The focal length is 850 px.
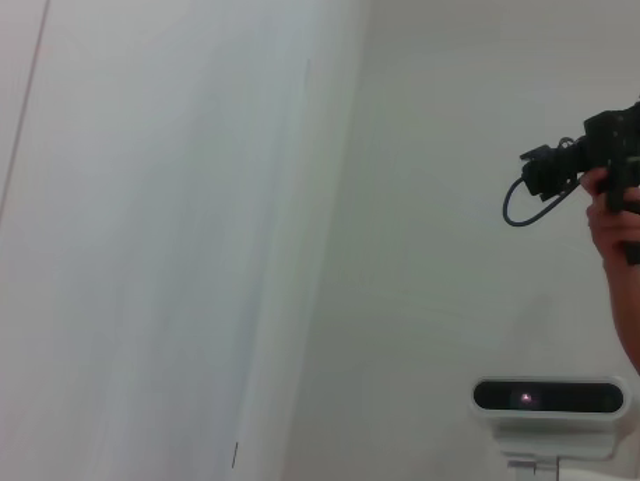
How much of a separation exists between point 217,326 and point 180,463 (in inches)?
7.61

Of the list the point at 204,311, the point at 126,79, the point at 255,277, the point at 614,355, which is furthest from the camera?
the point at 614,355

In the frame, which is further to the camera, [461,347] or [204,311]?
[461,347]

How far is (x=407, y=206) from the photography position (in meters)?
1.805

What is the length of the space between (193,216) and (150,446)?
0.286 meters

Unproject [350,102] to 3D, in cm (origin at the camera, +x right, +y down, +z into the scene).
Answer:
(6.4, -29.4, 182.9)

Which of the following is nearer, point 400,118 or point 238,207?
point 238,207

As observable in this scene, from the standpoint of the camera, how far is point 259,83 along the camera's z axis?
4.009 feet

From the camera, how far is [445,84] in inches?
72.59

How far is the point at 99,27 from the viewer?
77.4 cm

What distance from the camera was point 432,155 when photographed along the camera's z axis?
1.818 metres

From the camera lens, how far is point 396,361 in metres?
1.744

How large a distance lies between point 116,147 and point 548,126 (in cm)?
118.2

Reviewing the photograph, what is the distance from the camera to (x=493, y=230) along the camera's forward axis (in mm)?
1768

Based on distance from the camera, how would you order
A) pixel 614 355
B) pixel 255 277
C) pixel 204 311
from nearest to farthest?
pixel 204 311
pixel 255 277
pixel 614 355

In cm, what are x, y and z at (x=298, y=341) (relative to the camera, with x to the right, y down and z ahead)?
(-4.3, 20.4, 169.9)

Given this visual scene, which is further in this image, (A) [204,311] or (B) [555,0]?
(B) [555,0]

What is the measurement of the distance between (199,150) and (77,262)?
291 millimetres

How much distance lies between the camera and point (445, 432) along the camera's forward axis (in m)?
1.702

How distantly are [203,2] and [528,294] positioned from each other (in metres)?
1.006

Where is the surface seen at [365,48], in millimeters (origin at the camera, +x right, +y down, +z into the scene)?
(99, -422, 1884)

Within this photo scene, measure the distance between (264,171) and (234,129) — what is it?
171 millimetres

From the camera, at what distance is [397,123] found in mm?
1843
